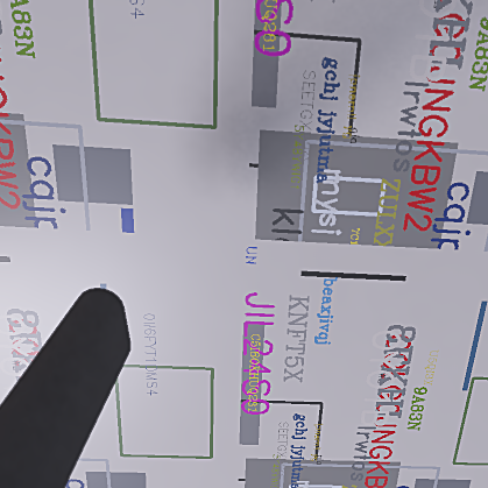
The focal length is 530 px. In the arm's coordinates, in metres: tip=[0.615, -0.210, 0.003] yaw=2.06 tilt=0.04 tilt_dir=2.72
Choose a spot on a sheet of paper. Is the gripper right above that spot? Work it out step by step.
Sheet of paper: at (311, 188)
Spot straight below the gripper: (307, 240)
Error right in the image ~ 0.002 m
Error up in the image ~ 0.017 m
Image right, in the arm's axes = (cos(yaw), sin(yaw)) = (cos(2.06), sin(2.06)) = (-0.470, 0.883)
Image up, in the arm's axes = (-sin(yaw), cos(yaw)) = (-0.883, -0.470)
Move = error right * image right + error up * image up = 0.002 * (-0.470, 0.883) + 0.017 * (-0.883, -0.470) = (-0.016, -0.006) m
New position = tip + move = (0.615, -0.210) + (-0.016, -0.006) = (0.599, -0.216) m
Length of the move = sqrt((-0.016)**2 + (-0.006)**2) = 0.017 m
Lined up (within 0.02 m)? 0.017 < 0.02, so yes
